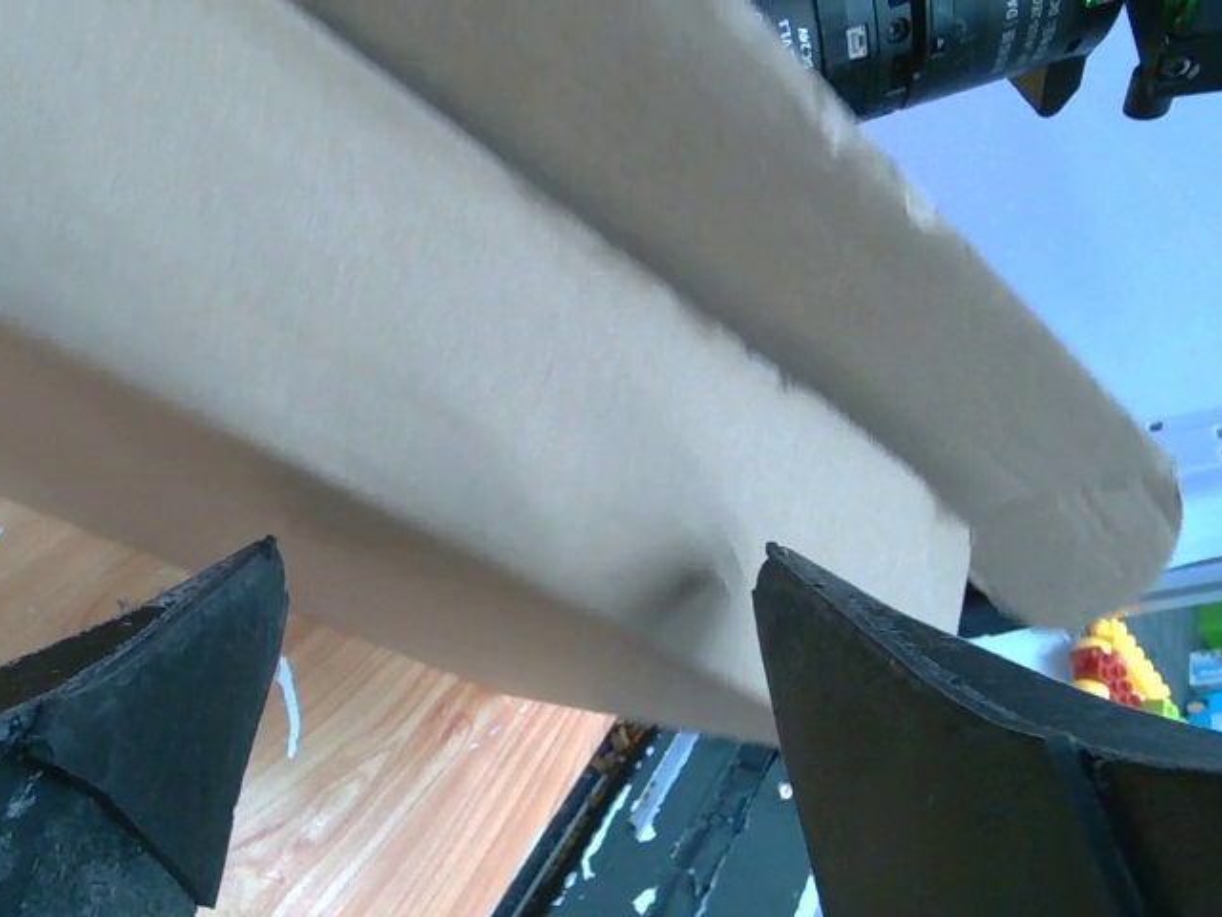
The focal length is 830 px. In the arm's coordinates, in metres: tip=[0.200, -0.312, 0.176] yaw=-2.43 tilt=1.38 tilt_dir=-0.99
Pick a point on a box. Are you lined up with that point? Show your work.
Box: pixel (373, 287)
Going straight down, the gripper lands at: (520, 562)
Offset right in the image ≈ -0.043 m
Offset up in the image ≈ 0.028 m
Image right, in the arm's axes = (cos(yaw), sin(yaw)) = (cos(-2.43), sin(-2.43)) = (-0.757, -0.653)
Image up, in the arm's axes = (-sin(yaw), cos(yaw)) = (0.653, -0.757)
Move = offset right × image right + offset up × image up = -0.043 × (-0.757, -0.653) + 0.028 × (0.653, -0.757) = (0.051, 0.007) m
New position = tip + move = (0.200, -0.312) + (0.051, 0.007) = (0.251, -0.305) m
Length of the move = √(0.051² + 0.007²) = 0.051 m
Lined up (within 0.02 m)? 0.051 ≥ 0.02, so no
